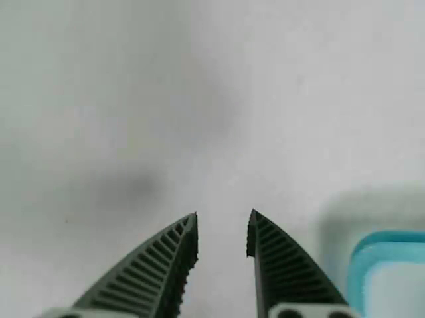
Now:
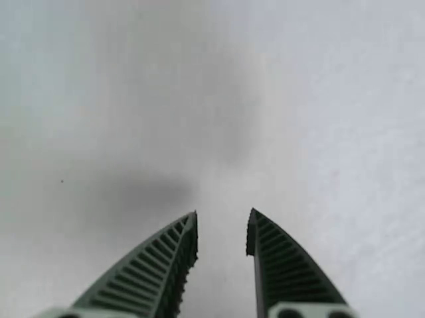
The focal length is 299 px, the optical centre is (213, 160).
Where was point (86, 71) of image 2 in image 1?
[92, 130]
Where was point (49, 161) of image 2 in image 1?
[55, 205]
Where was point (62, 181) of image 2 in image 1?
[65, 222]
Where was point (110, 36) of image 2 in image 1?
[114, 102]
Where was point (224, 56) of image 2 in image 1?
[208, 120]
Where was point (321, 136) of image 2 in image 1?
[289, 188]
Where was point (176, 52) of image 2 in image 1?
[169, 116]
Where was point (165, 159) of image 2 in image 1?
[156, 205]
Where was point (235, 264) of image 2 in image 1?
[215, 300]
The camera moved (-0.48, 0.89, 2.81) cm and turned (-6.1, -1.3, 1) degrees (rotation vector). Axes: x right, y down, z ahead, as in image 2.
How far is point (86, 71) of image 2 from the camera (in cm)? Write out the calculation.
In image 1: (92, 130)
Lens distortion: small
Corrected for the turn = (92, 130) rotated by (6.1, 1.3, -1) degrees = (97, 100)
Parallax in y = 100 − 71 = 29 px
Pixels from centre = 100 − 160 = -60 px
Depth = (focal length × move down − pixels from centre × move ahead) ÷ parallax = (299 × 0.89 − (-60) × 2.81) ÷ 29 = (266.11 − (-168.6)) ÷ 29 = 434.71 ÷ 29 = 15.0 cm
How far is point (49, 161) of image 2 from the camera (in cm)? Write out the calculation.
In image 1: (55, 205)
Lens distortion: small
Corrected for the turn = (55, 205) rotated by (6.1, 1.3, -1) degrees = (66, 175)
Parallax in x = 66 − 49 = 17 px
Pixels from centre = 66 − 213 = -147 px
Depth = (focal length × move right − pixels from centre × move ahead) ÷ parallax = (299 × (-0.48) − (-147) × 2.81) ÷ 17 = (-143.52 − (-413.07)) ÷ 17 = 269.55 ÷ 17 = 15.9 cm
